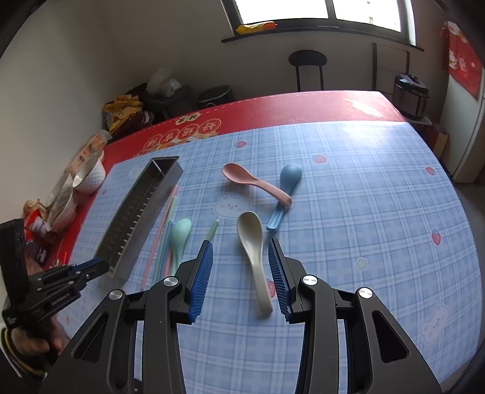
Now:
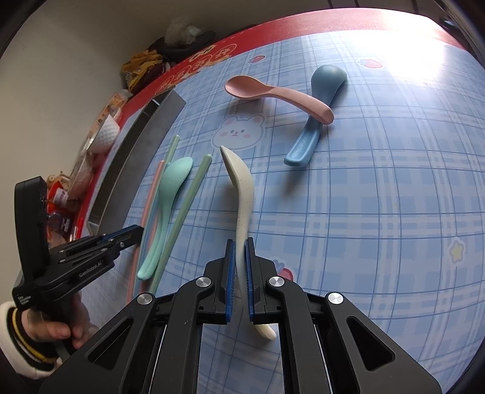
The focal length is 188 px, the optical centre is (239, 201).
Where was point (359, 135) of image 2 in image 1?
[305, 212]
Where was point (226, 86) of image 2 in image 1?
[223, 171]
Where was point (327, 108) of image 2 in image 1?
[289, 197]
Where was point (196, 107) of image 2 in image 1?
[194, 178]
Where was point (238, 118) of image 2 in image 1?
[231, 196]
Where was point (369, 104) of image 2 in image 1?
[312, 192]
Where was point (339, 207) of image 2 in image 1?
[294, 249]
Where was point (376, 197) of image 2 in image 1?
[313, 243]
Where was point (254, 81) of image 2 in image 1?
[242, 170]
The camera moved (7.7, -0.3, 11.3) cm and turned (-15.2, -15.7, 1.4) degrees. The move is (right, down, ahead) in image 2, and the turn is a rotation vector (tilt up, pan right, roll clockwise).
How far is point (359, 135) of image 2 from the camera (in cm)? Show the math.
Match in image 1: (305, 212)
Lens distortion: too large to triangulate
Estimated depth: about 12.0 cm
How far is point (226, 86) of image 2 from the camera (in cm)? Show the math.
Match in image 1: (223, 171)
Lens distortion: too large to triangulate
Estimated depth: about 20.5 cm
